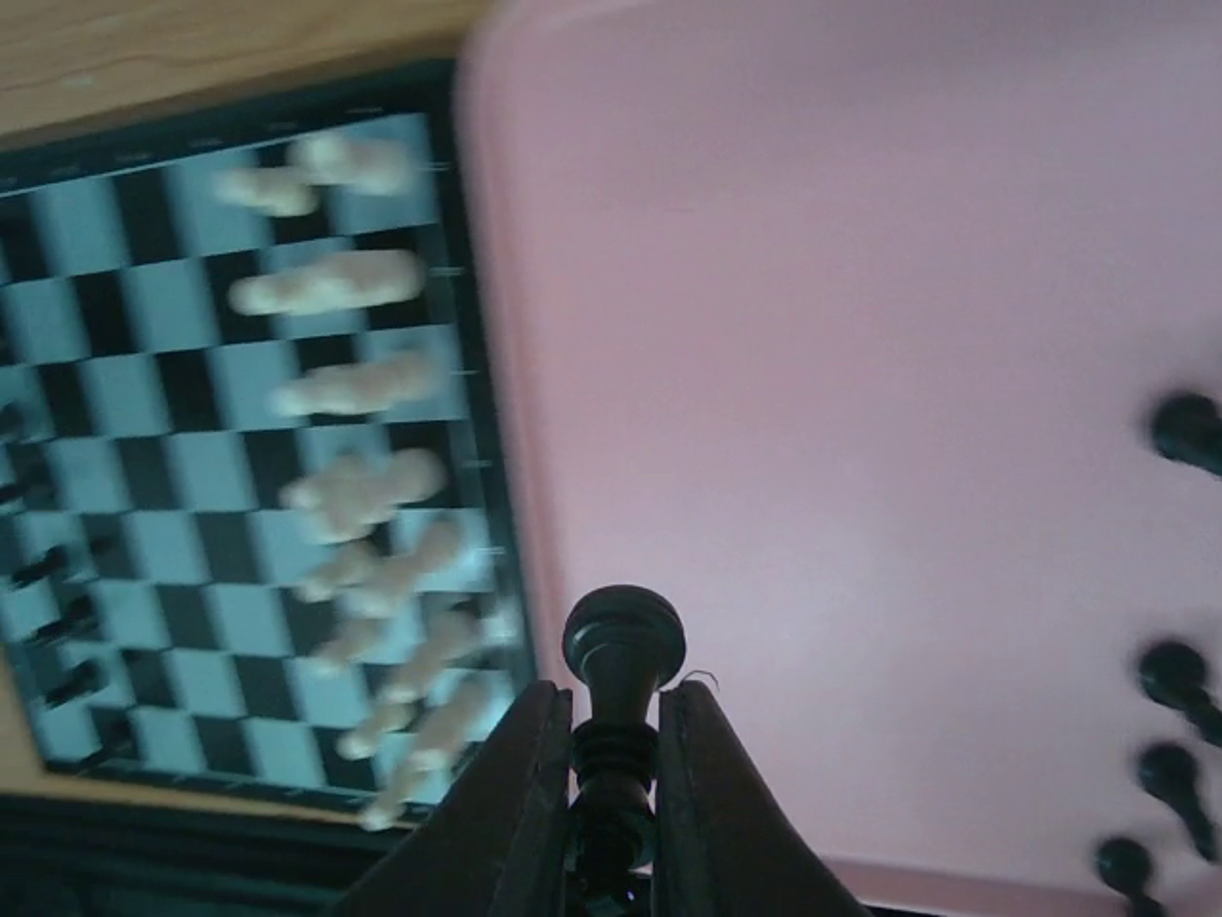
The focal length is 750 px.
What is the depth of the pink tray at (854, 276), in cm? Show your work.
Physical size ~ 19.4 cm
Edge pixels: (514, 458), (1158, 458)
Size in the image = 1158 - 514 = 644 px
Depth = focal length * physical size / size in the image = 750 * 19.4 / 644 = 22.6 cm
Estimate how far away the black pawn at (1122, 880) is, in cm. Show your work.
Physical size ~ 1.5 cm
Edge pixels: (1106, 885), (1153, 872)
Size in the image = sqrt((1153 - 1106)**2 + (885 - 872)**2) = 49 px
Depth = focal length * physical size / size in the image = 750 * 1.5 / 49 = 23.0 cm
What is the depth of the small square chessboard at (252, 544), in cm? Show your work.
Physical size ~ 27.7 cm
Edge pixels: (192, 115), (288, 802)
Size in the image = sqrt((288 - 192)**2 + (802 - 115)**2) = 694 px
Depth = focal length * physical size / size in the image = 750 * 27.7 / 694 = 29.9 cm
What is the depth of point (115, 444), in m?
0.30
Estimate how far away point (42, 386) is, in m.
0.30
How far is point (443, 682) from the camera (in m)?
0.28
